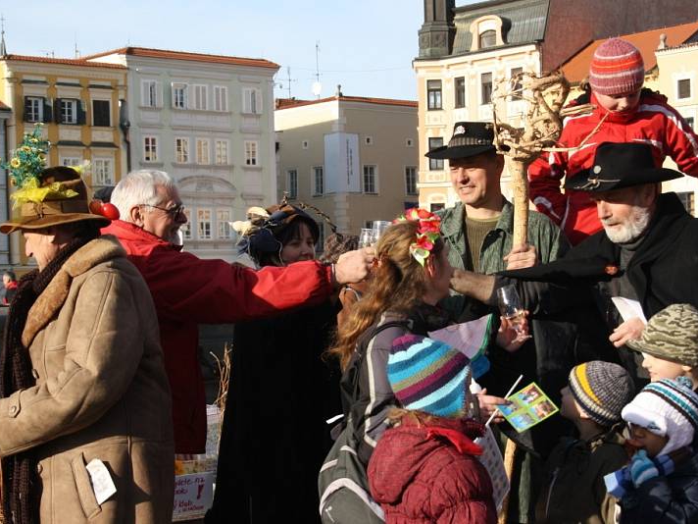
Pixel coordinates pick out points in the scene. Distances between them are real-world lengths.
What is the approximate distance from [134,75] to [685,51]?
27836 mm

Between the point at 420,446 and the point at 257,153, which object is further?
the point at 257,153

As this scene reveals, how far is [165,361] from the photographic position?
614 cm

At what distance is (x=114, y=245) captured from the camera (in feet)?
17.6

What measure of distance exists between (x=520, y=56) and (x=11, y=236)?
82.9 feet

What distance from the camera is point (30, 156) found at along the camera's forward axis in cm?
581

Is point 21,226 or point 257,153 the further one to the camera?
point 257,153

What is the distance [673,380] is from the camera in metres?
5.49

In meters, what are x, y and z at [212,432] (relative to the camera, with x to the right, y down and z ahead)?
(-0.82, 1.02, 8.00)

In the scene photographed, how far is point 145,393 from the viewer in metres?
5.37

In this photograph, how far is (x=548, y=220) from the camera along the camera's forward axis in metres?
6.64

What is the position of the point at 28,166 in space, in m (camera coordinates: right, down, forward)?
(-1.37, -0.41, 5.70)

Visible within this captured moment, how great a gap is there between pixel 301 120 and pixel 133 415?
71541mm

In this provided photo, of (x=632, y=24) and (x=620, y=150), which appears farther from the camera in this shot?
(x=632, y=24)

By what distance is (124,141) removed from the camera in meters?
67.7

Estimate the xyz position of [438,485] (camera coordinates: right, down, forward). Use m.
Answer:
(0.31, 0.78, 4.65)

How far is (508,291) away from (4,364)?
217 centimetres

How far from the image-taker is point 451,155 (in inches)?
262

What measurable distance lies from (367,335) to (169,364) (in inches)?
48.9

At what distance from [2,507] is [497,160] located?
117 inches

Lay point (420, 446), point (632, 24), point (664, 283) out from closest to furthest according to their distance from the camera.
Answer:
point (420, 446) < point (664, 283) < point (632, 24)

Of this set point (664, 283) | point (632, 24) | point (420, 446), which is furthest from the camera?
point (632, 24)

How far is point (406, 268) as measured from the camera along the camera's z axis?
216 inches
